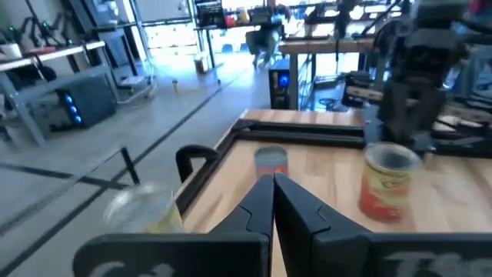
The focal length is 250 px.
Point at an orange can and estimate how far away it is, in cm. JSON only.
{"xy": [392, 161], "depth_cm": 33.4}
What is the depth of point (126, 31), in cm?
372.3
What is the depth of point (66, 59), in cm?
301.7
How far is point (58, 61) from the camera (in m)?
2.92
